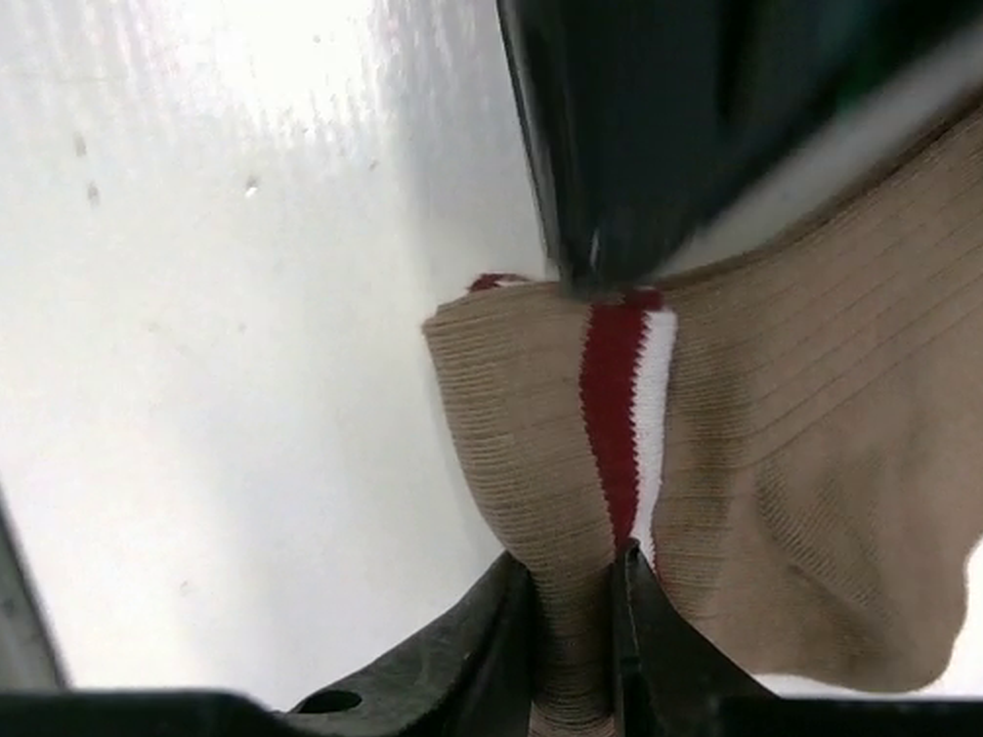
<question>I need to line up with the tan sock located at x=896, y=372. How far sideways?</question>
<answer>2.5 in to the right</answer>
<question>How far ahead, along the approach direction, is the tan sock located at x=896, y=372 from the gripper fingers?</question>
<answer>1.3 in</answer>
